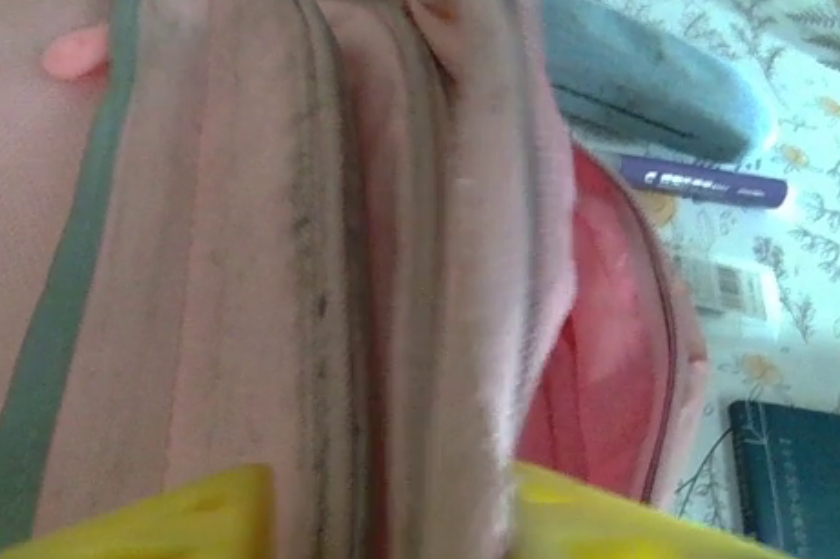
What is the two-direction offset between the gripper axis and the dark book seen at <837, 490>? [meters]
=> right: 0.186m, down: 0.139m
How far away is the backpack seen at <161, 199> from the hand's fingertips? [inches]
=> 4.6in
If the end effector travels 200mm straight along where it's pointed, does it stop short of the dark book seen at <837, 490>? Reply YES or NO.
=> NO
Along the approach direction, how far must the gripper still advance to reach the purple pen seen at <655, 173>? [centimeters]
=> 24.7cm
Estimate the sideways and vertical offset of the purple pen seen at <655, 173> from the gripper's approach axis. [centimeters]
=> right: 13.8cm, down: 4.8cm
